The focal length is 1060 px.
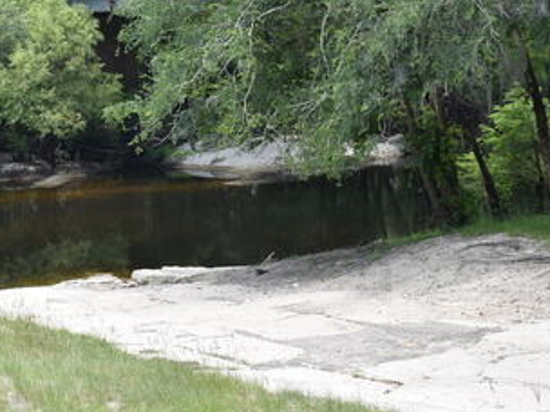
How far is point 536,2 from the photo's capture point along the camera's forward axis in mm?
18107

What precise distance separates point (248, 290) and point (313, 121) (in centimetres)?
330

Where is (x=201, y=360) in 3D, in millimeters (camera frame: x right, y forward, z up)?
(-808, 11825, -1709)

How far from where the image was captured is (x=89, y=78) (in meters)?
51.7

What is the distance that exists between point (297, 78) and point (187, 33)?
7.83 ft

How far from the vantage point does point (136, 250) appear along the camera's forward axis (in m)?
30.4

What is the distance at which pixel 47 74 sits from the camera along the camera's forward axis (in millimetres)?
49862

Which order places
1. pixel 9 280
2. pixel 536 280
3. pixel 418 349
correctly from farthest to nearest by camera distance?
pixel 9 280 > pixel 536 280 > pixel 418 349

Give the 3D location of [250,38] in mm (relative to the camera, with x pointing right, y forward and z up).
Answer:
(-429, 18629, 2949)

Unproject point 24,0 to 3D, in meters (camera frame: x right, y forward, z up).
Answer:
(-12.99, 55.18, 10.66)

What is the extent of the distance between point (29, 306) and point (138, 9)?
6.42 metres

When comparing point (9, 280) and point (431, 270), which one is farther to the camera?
point (9, 280)

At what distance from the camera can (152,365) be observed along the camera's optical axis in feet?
35.5

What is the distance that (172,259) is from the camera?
28772 mm

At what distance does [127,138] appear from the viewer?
5933cm

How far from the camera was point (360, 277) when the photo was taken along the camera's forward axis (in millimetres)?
18664

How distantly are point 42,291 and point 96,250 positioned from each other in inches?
391

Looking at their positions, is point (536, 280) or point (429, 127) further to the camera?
point (429, 127)

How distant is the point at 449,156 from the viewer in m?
22.3

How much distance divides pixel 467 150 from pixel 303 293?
825 cm

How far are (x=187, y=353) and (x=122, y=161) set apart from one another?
44085 millimetres

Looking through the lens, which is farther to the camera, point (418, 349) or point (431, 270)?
point (431, 270)

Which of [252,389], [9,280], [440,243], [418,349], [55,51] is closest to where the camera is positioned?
[252,389]
